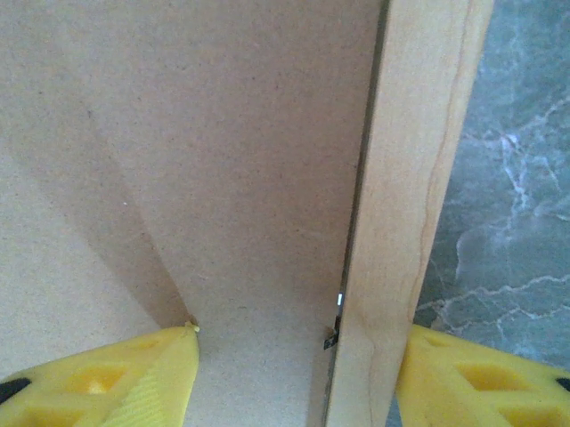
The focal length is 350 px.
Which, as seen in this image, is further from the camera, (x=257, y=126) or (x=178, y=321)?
(x=178, y=321)

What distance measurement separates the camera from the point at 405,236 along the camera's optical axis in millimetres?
76

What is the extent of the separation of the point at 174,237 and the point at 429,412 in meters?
0.072

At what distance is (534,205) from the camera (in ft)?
0.257

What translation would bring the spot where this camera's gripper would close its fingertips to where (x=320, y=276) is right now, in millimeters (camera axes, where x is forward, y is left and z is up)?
(4, -8, 17)

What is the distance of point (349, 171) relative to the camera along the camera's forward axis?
85mm

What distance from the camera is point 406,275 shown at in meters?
0.080

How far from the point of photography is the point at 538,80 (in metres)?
0.069

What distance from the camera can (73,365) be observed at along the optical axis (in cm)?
7.0

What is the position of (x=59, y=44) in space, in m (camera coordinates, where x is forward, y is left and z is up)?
(0.076, 0.050, 0.037)

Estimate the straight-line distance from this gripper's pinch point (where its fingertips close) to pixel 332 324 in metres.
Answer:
0.016

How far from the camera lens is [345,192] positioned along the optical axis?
0.087 metres

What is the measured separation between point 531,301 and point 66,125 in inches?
4.86

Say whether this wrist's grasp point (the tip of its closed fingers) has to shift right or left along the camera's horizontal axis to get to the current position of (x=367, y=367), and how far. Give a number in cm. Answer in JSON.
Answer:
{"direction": "right", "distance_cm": 2.0}

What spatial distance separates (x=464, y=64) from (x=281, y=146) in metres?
0.041

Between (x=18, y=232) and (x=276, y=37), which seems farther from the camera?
(x=18, y=232)

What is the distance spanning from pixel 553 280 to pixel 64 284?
0.131 meters

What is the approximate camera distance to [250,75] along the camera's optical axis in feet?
0.254

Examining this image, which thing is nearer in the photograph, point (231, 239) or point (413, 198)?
point (413, 198)

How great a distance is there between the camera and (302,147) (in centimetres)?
8.3

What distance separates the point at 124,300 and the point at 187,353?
0.087 feet

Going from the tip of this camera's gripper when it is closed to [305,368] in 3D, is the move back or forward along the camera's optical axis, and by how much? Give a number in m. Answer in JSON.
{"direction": "forward", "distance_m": 0.018}

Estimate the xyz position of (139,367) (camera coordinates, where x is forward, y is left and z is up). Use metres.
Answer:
(0.068, 0.029, -0.031)

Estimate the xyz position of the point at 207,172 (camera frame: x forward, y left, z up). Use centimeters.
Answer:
(8.6, 2.0, 1.0)
